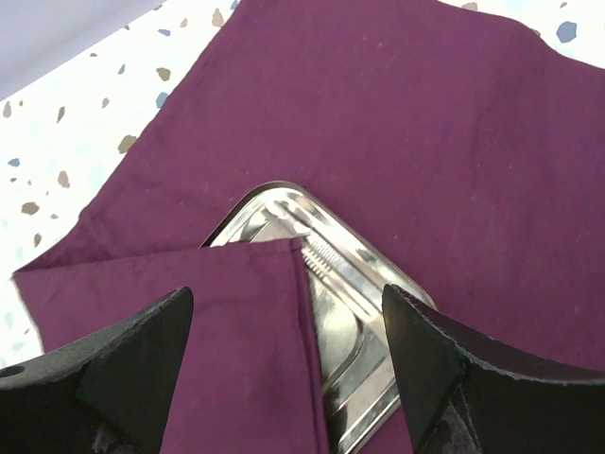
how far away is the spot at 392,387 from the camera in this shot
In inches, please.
8.7
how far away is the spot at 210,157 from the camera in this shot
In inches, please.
11.4
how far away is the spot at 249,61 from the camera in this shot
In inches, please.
11.8
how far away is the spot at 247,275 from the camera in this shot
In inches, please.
9.9
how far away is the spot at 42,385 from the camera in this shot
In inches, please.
2.5
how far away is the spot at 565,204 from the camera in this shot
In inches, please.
8.6
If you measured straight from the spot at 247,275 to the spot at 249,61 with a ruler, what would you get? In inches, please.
6.9
